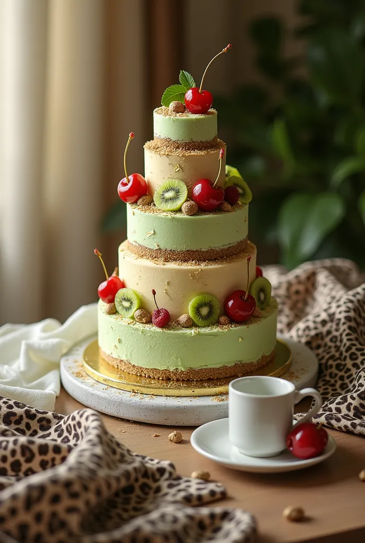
Where along the depth axis is the tiered cake located at x=187, y=265, counting from the camera? Answer: Measured from the camera, the tiered cake located at x=187, y=265 is 113 centimetres away.
For this image, determine the depth of the red cherry located at x=131, y=182. Answer: In camera coordinates, the red cherry located at x=131, y=182 has a depth of 115 centimetres.
Find the depth of the kiwi slice located at x=261, y=292. Answer: The camera's distance to the kiwi slice located at x=261, y=292 comes out to 118 centimetres.
What is the Euclidean distance between the red cherry located at x=131, y=182 and the white marble cake stand located at x=167, y=404? Answer: The actual distance between the red cherry located at x=131, y=182 and the white marble cake stand located at x=167, y=404 is close to 23 centimetres.
How far does the white saucer located at x=235, y=460 lie from the point of view of this shot? Answer: In camera coordinates, the white saucer located at x=235, y=460 has a depth of 100 centimetres.
how far apart the kiwi slice located at x=261, y=292 and the surface at x=98, y=376 Answer: As the crow flies, the kiwi slice located at x=261, y=292 to the surface at x=98, y=376 is 19 centimetres.
Now find how far the white coffee cup located at x=265, y=413 is from the surface at x=226, y=199. Answer: Measured in 3D, the distance from the surface at x=226, y=199 to the white coffee cup located at x=265, y=413 is 26 centimetres.
